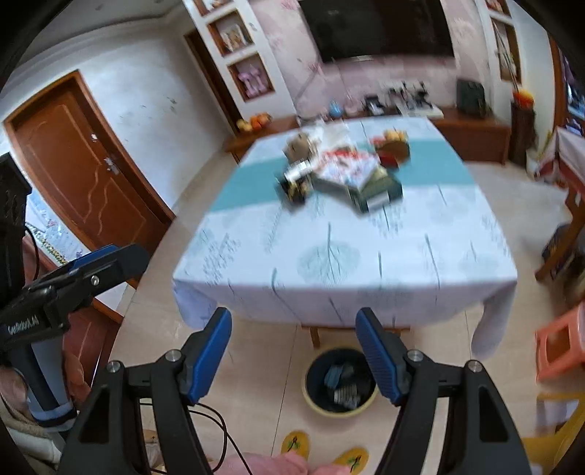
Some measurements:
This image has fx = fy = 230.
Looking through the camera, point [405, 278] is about 28 cm away.
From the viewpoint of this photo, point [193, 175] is 249 cm away.
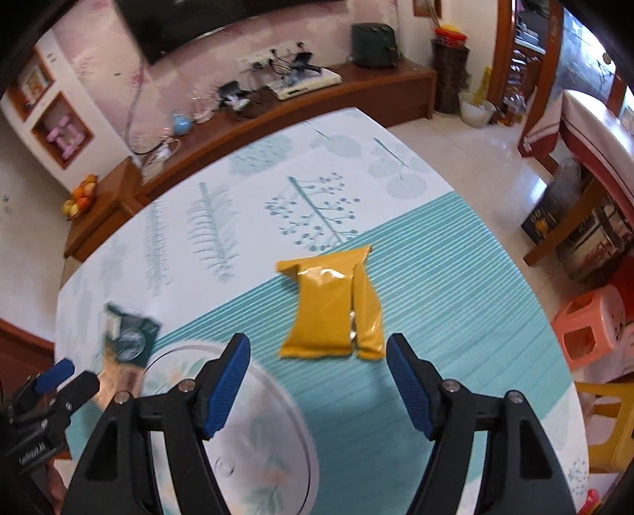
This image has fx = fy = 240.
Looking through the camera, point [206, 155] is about 91 cm away.
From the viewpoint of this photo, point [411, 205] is 21 cm away.
